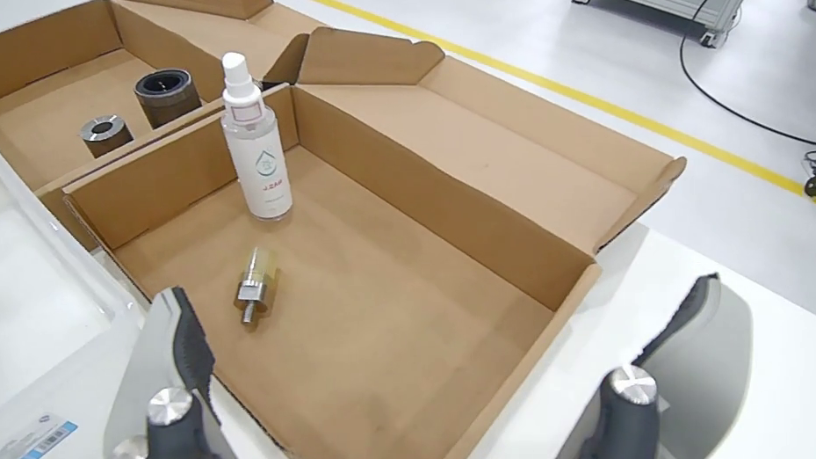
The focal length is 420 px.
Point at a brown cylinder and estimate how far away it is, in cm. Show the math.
Location: (167, 95)
Opposite edges: (141, 106), (191, 81)
Span in the image = √((191 - 141)² + (106 - 81)²) = 56 px
Actual span ≈ 5.1 cm
Depth = focal length · actual span / span in the image = 420 · 5.1 / 56 = 38.2 cm
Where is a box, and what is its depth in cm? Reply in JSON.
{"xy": [456, 205], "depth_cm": 35.2}
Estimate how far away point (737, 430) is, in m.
0.294
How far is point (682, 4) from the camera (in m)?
2.433
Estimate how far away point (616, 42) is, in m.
2.340
